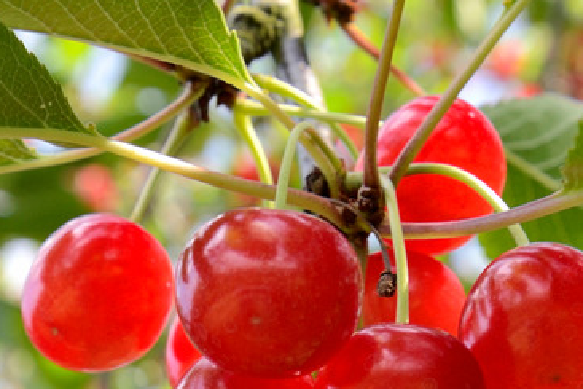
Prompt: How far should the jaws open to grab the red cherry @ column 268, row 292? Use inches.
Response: 0.7 in

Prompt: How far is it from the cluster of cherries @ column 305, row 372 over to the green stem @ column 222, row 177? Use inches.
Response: 1.1 in

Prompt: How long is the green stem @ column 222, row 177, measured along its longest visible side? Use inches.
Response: 1.2 in

